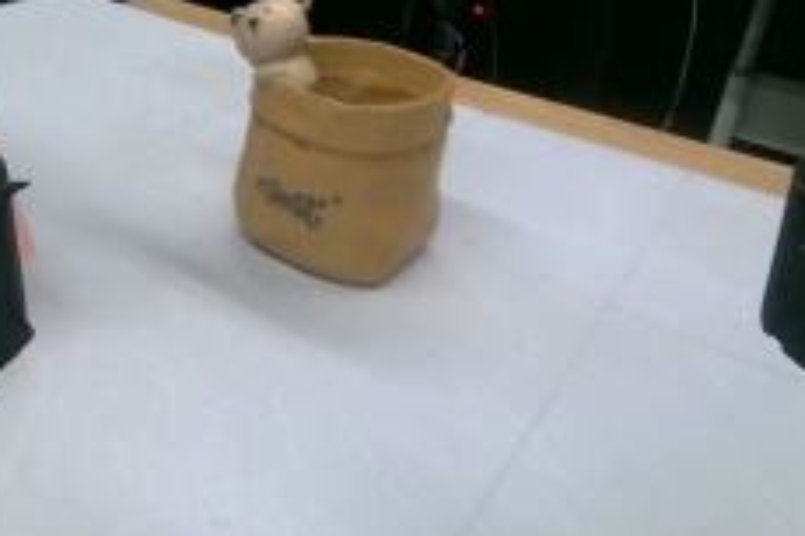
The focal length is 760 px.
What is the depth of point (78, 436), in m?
0.223
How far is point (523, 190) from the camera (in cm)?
37.6
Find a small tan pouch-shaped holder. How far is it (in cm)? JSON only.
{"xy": [348, 134], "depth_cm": 26.7}
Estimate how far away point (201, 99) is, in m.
0.459
